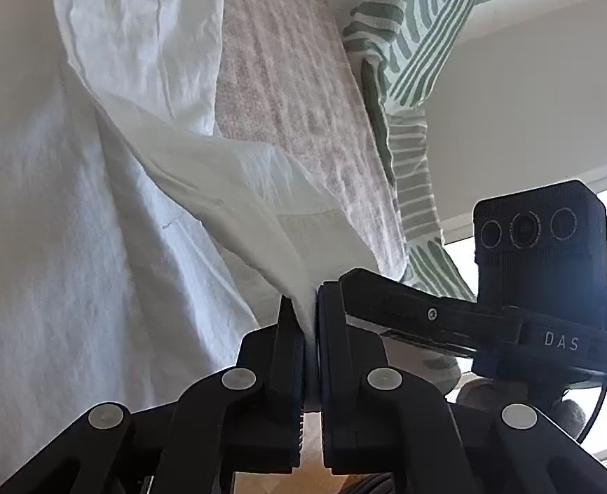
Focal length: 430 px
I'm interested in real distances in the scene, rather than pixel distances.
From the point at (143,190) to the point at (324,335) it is 0.106 m.
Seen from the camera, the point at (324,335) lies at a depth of 0.097 m.
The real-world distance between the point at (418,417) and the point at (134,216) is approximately 0.134 m.
